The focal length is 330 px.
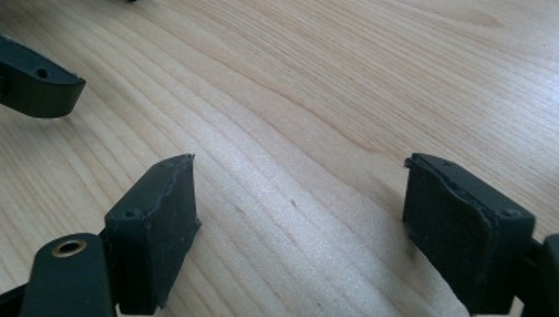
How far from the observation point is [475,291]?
66 mm

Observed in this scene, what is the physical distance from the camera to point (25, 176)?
115mm

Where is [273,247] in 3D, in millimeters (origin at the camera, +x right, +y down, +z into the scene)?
(-2, 27, 102)

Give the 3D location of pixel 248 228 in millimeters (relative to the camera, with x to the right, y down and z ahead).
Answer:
(-10, 22, 105)

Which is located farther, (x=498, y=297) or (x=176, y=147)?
(x=176, y=147)

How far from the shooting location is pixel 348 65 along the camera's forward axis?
0.140 m

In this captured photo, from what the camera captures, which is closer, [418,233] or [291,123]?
[418,233]

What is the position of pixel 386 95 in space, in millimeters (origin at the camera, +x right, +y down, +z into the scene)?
(42, -25, 131)

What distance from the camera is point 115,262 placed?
6.2 centimetres

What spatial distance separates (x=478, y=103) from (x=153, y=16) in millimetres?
148

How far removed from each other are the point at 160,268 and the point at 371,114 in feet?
0.305

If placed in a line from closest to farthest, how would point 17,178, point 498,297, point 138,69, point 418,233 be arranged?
point 498,297
point 418,233
point 17,178
point 138,69

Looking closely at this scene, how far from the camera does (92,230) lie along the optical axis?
0.106 metres

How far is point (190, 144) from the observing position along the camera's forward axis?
12.1 centimetres

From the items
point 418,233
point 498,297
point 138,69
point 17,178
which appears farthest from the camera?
point 138,69

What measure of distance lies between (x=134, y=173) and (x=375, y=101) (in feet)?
0.308

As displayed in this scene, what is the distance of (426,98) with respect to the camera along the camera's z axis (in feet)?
0.429

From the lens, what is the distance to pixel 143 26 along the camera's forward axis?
15.5 centimetres

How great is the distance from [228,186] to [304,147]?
0.098 ft

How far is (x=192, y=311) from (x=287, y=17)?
129 mm

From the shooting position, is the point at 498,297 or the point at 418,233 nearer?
the point at 498,297

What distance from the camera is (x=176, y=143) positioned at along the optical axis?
0.399ft
